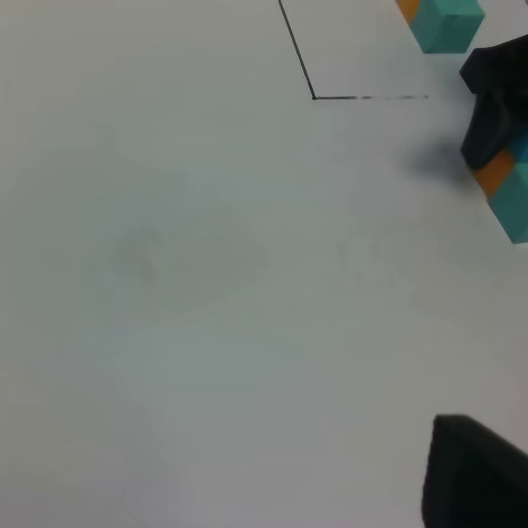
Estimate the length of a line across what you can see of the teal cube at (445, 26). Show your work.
Real size ≈ 5.6 cm
Edges: (409, 26), (479, 26)
Size in the image = 479 - 409 = 70 px
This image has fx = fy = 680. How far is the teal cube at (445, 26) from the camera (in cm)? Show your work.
Distance = focal length · real size / size in the image = 680 · 5.6 / 70 = 54.4 cm
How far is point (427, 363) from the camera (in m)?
0.406
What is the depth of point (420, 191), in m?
0.483
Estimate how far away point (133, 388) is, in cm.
37.5
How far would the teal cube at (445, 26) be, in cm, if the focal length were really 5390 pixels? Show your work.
Distance = focal length · real size / size in the image = 5390 · 5.6 / 70 = 431.2 cm
